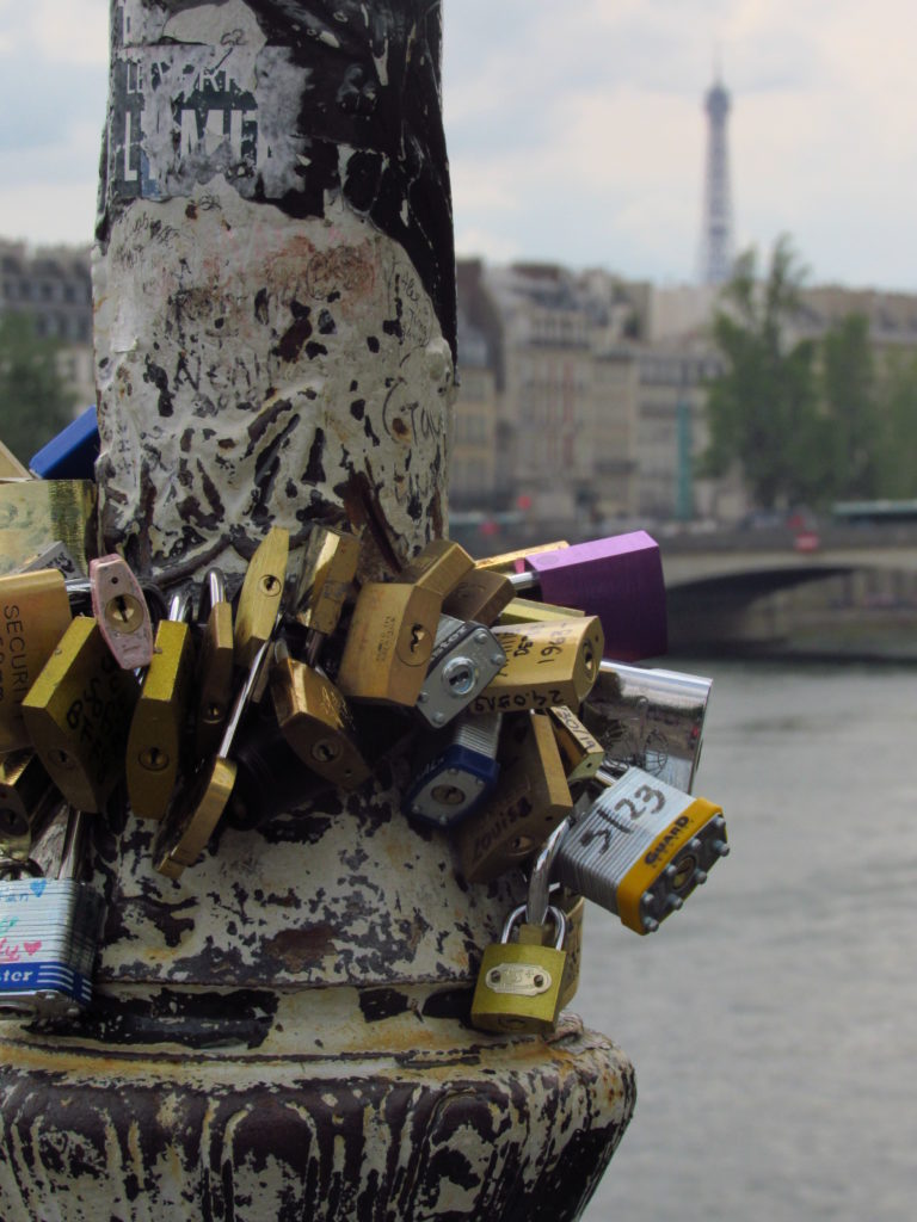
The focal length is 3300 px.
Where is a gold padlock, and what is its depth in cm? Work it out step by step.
Location: (160, 717)
Endpoints: (143, 818), (180, 596)
Apparent size = sqrt((180 - 143)^2 + (818 - 596)^2) = 225 px
Real size ≈ 5.6 cm
Depth = focal length * real size / apparent size = 3300 * 5.6 / 225 = 82.1 cm
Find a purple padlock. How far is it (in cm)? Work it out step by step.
Location: (608, 590)
Endpoints: (533, 553), (666, 623)
Apparent size = sqrt((666 - 533)^2 + (623 - 553)^2) = 150 px
Real size ≈ 4.2 cm
Depth = focal length * real size / apparent size = 3300 * 4.2 / 150 = 92.4 cm
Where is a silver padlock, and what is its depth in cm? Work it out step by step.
Location: (640, 847)
Endpoints: (554, 866), (725, 827)
Apparent size = sqrt((725 - 554)^2 + (866 - 827)^2) = 175 px
Real size ≈ 4.6 cm
Depth = focal length * real size / apparent size = 3300 * 4.6 / 175 = 86.7 cm
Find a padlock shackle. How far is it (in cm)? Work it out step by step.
Location: (543, 875)
Endpoints: (529, 924), (567, 815)
Apparent size = sqrt((567 - 529)^2 + (924 - 815)^2) = 115 px
Real size ≈ 3.0 cm
Depth = focal length * real size / apparent size = 3300 * 3.0 / 115 = 86.1 cm
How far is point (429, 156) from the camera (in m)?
0.889
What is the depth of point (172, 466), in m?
0.854
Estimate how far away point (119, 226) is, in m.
0.876
